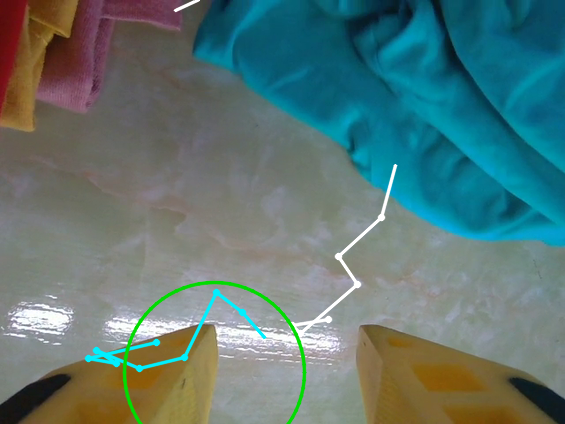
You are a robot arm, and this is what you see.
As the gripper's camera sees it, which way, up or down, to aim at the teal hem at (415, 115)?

up

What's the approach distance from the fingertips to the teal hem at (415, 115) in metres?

about 0.103 m

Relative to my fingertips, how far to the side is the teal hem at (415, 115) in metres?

right: 0.062 m

